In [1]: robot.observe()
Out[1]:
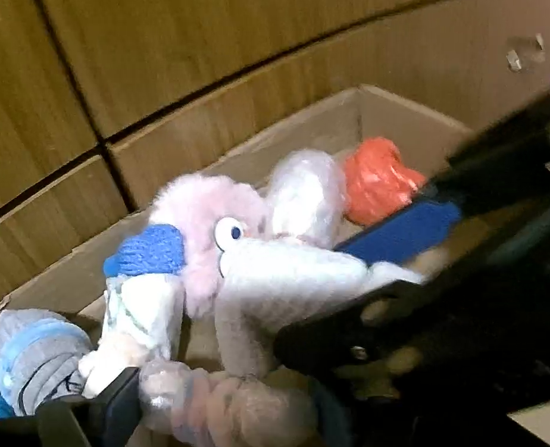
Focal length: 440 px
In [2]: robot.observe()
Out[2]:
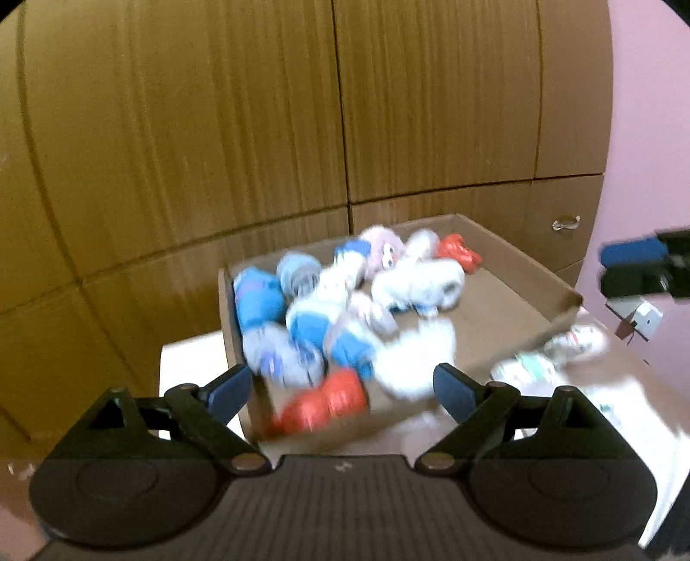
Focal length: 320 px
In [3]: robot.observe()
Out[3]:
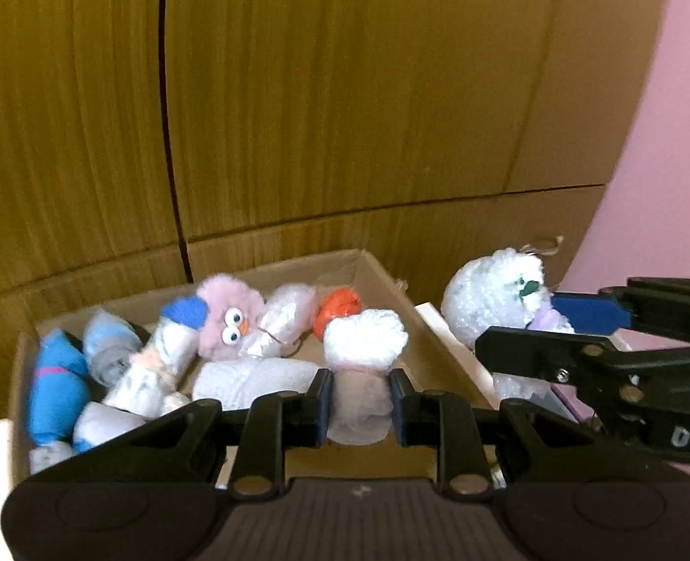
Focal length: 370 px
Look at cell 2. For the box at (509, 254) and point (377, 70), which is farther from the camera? the box at (509, 254)
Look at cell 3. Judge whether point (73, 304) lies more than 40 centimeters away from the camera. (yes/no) no
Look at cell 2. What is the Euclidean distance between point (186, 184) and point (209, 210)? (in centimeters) approximately 3.4 centimeters
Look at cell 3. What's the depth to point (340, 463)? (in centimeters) approximately 21.4 centimeters
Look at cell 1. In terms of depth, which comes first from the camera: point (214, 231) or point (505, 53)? point (214, 231)
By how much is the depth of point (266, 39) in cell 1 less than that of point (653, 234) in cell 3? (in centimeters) 22.3 centimeters
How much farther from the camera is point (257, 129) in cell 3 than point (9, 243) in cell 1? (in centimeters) 5.4 centimeters
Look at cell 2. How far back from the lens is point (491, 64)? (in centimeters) approximately 29.9 centimeters
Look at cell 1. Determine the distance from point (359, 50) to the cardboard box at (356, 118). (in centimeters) approximately 4.5 centimeters
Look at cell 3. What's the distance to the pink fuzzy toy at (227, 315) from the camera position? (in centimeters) approximately 24.7 centimeters
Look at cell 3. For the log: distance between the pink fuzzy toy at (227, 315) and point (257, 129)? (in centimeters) approximately 12.6 centimeters
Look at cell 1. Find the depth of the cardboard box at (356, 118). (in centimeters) approximately 25.8 centimeters
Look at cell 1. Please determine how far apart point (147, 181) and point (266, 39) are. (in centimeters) approximately 9.2 centimeters
